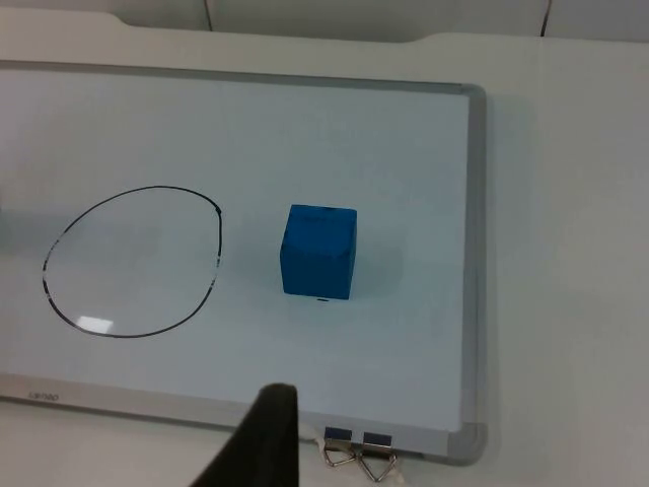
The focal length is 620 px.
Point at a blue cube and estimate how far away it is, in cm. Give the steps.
Pixel: (318, 246)
Edge pixels: (314, 296), (321, 207)
Apparent size = sqrt((321 - 314)^2 + (296 - 207)^2) = 89 px
Real size: about 6.8 cm
Depth = focal length * real size / apparent size = 620 * 6.8 / 89 = 47.4 cm
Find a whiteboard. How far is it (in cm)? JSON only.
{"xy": [258, 144], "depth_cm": 59.3}
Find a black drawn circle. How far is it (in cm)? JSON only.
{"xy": [160, 187], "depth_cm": 56.1}
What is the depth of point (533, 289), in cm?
47.5
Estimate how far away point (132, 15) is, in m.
0.789
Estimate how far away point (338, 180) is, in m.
0.555
